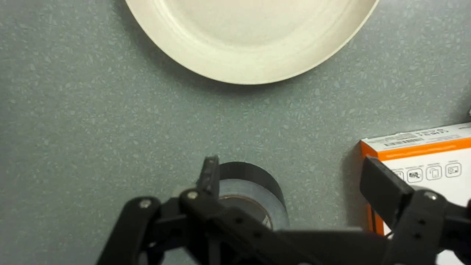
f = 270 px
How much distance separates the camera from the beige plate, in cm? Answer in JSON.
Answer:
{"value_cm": 28.3}
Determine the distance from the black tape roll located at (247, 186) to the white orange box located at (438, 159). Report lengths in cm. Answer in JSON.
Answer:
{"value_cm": 18.7}
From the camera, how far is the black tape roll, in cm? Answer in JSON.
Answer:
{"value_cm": 27.3}
